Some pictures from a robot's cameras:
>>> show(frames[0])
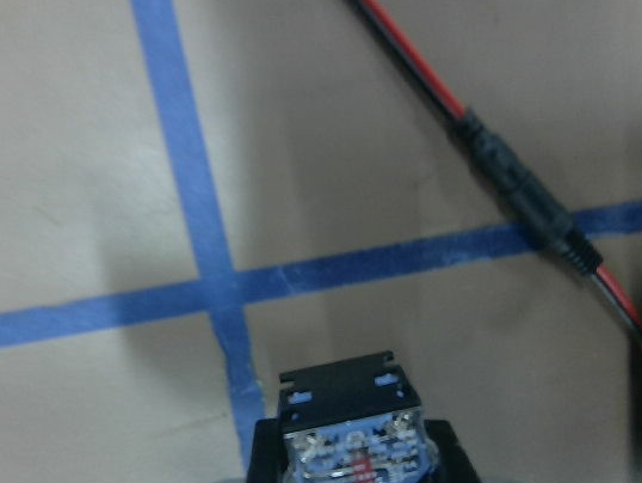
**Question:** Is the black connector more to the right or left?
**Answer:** Right.

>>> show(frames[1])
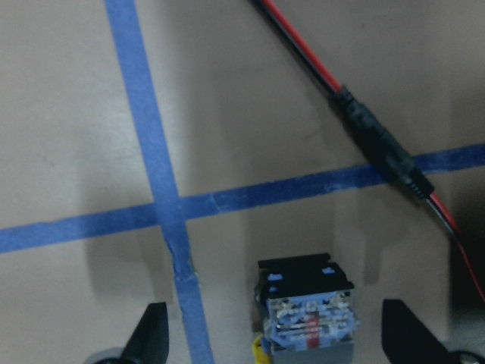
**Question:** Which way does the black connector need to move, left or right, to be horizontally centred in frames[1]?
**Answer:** Left.

